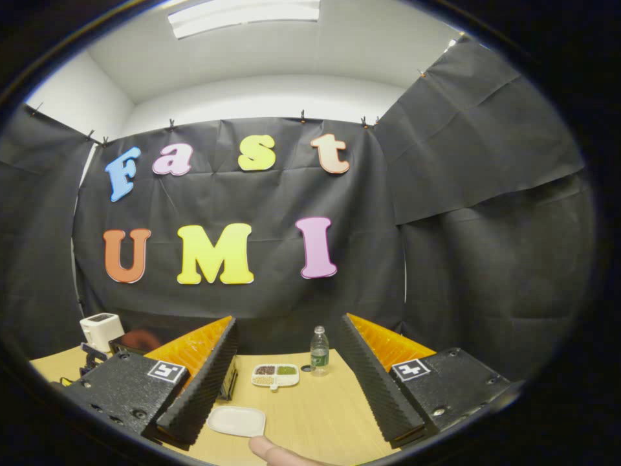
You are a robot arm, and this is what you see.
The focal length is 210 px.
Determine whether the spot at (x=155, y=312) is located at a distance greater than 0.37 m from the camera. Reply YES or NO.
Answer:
YES
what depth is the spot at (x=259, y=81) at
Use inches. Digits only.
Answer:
50.1
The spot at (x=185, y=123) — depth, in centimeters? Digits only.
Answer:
99.0
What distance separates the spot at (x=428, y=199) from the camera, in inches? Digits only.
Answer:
31.9
